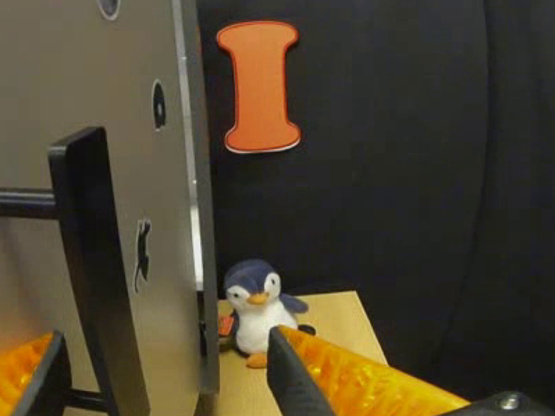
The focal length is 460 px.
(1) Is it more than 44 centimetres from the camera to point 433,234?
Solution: Yep
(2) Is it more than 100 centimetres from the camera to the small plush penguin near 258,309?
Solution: Nope
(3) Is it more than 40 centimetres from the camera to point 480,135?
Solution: Yep
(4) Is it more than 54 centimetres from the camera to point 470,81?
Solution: Yep
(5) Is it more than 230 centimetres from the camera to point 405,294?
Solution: Nope
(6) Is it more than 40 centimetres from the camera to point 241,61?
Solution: Yep
